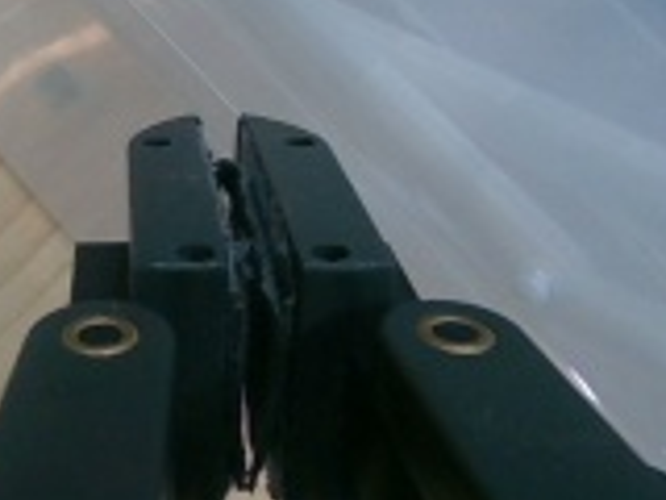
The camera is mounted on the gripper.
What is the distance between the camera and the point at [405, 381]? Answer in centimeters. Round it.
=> Close to 7 centimeters.
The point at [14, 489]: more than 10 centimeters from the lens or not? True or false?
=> false
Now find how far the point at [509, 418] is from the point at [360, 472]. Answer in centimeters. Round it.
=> My estimate is 2 centimeters.
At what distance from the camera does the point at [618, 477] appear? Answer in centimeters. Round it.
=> I'd say 7 centimeters.
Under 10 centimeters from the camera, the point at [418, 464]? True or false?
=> true
